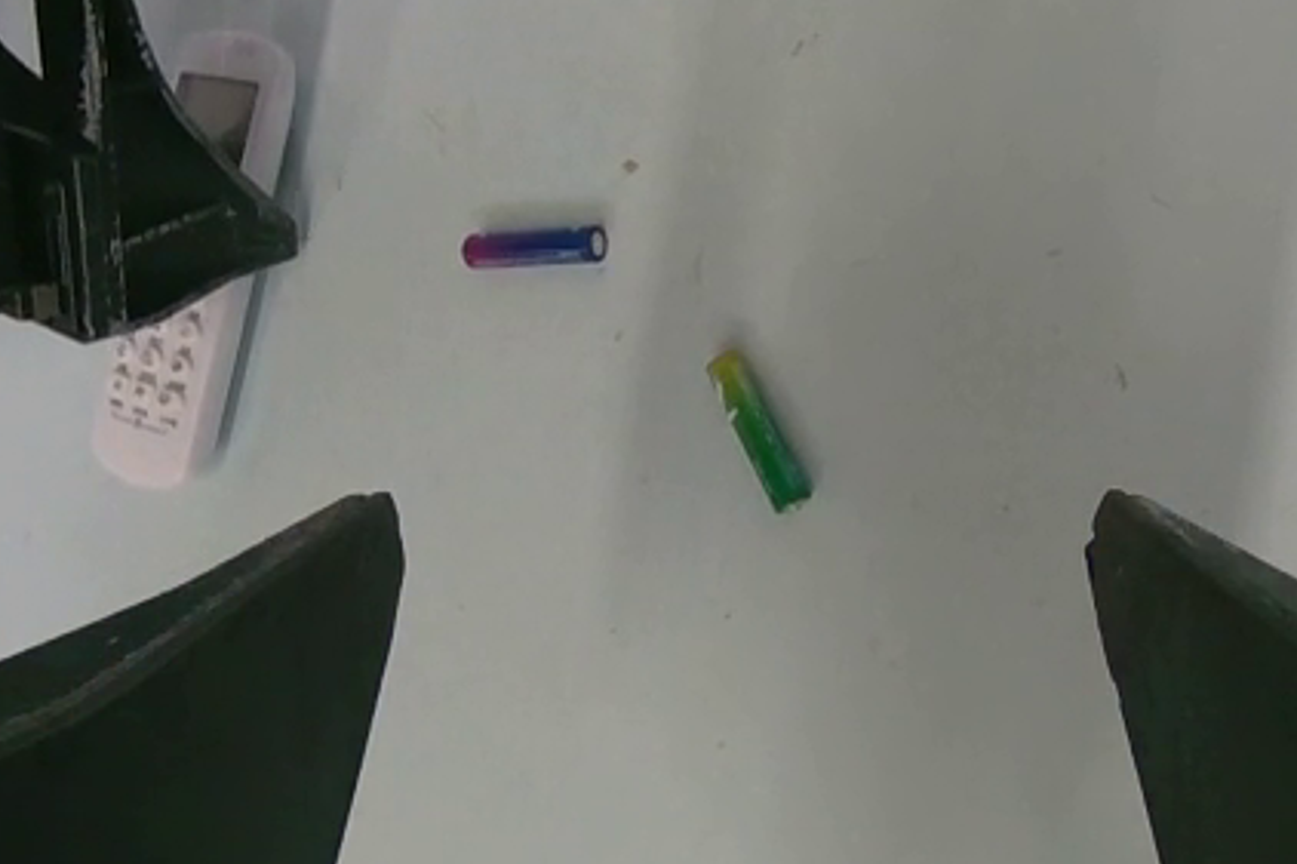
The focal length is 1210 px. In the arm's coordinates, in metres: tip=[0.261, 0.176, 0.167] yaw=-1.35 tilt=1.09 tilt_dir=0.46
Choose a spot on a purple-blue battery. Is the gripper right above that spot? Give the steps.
Purple-blue battery: pixel (548, 244)
Going straight down, the gripper lands at: (1019, 537)
Gap right in the picture ≈ -0.125 m
Gap up in the picture ≈ 0.082 m
Picture right, in the arm's axes = (cos(yaw), sin(yaw)) = (cos(-1.35), sin(-1.35)) = (0.219, -0.976)
Picture up, in the arm's axes = (-sin(yaw), cos(yaw)) = (0.976, 0.219)
Move = gap right * picture right + gap up * picture up = -0.125 * (0.219, -0.976) + 0.082 * (0.976, 0.219) = (0.053, 0.140) m
New position = tip + move = (0.261, 0.176) + (0.053, 0.140) = (0.314, 0.316) m
Length of the move = sqrt(0.053^2 + 0.140^2) = 0.150 m
Lined up (within 0.02 m)? 0.150 >= 0.02, so no
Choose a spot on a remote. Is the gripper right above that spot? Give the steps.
Remote: pixel (161, 413)
Going straight down, the gripper lands at: (1019, 537)
Gap right in the picture ≈ -0.260 m
Gap up in the picture ≈ 0.042 m
Picture right, in the arm's axes = (cos(yaw), sin(yaw)) = (cos(-1.35), sin(-1.35)) = (0.219, -0.976)
Picture up, in the arm's axes = (-sin(yaw), cos(yaw)) = (0.976, 0.219)
Move = gap right * picture right + gap up * picture up = -0.260 * (0.219, -0.976) + 0.042 * (0.976, 0.219) = (-0.016, 0.263) m
New position = tip + move = (0.261, 0.176) + (-0.016, 0.263) = (0.245, 0.439) m
Length of the move = sqrt((-0.016)^2 + 0.263^2) = 0.263 m
Lined up (within 0.02 m)? 0.263 >= 0.02, so no
